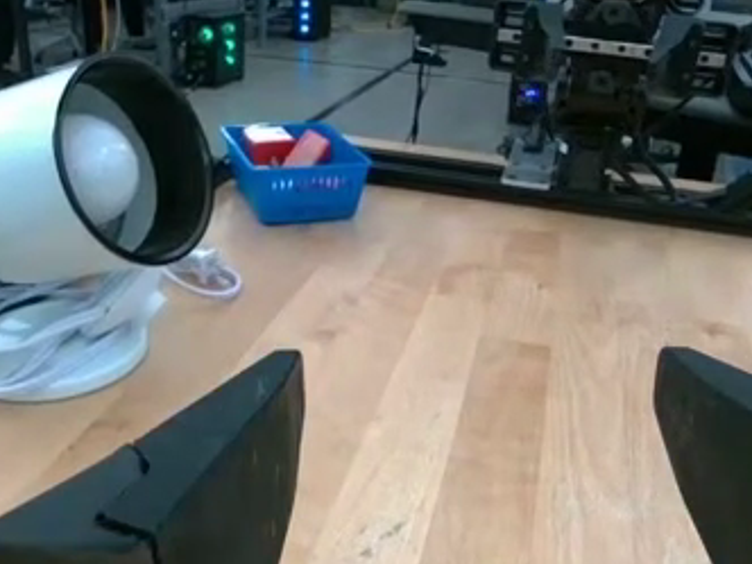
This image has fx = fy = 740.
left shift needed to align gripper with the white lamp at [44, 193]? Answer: Yes.
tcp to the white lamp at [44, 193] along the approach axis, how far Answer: 220 mm.
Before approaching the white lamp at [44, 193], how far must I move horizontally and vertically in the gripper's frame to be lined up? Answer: Left: 175 mm, down: 35 mm.
